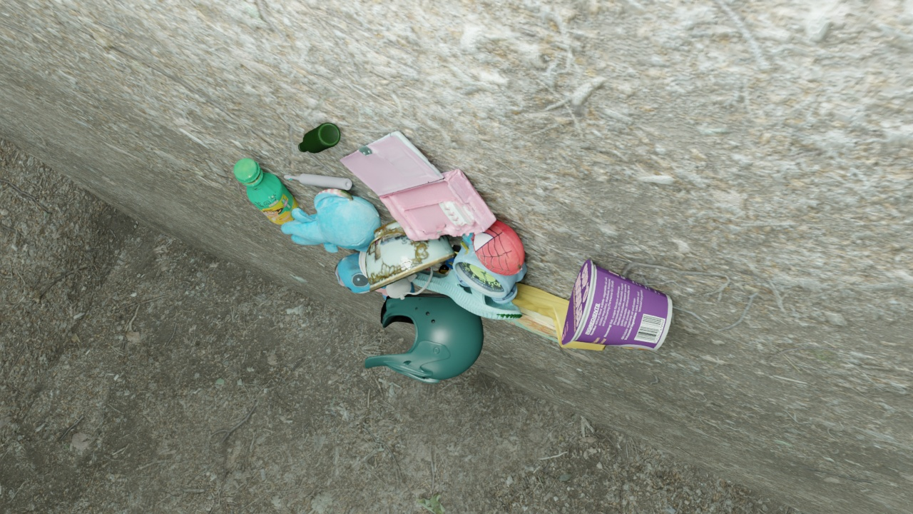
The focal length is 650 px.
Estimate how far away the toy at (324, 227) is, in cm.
115.5
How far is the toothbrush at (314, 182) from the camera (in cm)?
112.8
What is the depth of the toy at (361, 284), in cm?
158.3
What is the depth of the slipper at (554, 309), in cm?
120.9
